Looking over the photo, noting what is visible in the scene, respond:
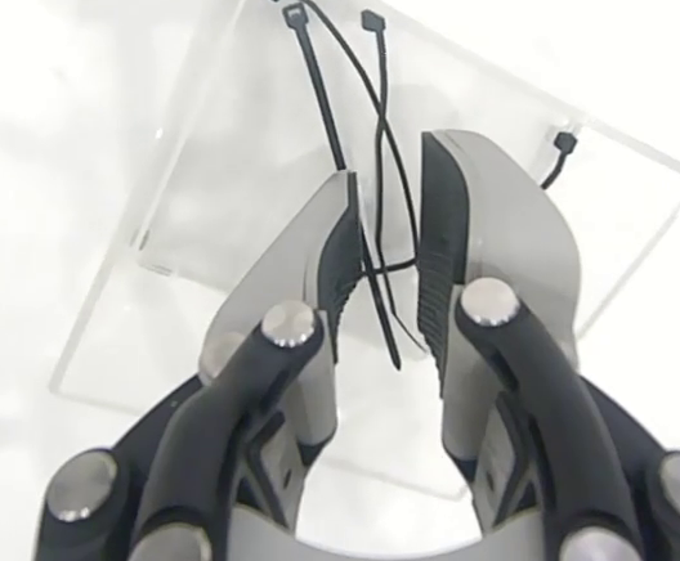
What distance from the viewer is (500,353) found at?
0.081m

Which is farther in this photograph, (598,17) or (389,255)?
(389,255)

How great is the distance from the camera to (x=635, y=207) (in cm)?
15.3

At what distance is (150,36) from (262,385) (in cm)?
8.5

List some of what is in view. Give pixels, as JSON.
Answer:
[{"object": "clear tray", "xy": [643, 164]}]

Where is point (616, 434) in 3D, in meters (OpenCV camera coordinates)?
(0.037, 0.020, 0.079)

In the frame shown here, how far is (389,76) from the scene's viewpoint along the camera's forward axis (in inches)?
5.10

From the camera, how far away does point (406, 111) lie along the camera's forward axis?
13.5cm

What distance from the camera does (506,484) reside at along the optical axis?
0.259ft

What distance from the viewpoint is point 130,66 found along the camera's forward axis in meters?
0.127

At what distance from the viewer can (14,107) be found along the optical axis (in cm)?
13.2

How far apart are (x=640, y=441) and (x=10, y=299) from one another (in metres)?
0.151

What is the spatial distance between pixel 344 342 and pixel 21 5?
4.60 inches

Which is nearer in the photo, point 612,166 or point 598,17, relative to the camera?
point 598,17

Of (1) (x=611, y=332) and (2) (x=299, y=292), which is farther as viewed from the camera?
(1) (x=611, y=332)

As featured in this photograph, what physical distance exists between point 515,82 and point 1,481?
192 mm

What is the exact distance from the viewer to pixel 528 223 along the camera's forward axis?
0.096m

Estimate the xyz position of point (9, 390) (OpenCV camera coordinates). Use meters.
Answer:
(-0.091, 0.028, 0.180)
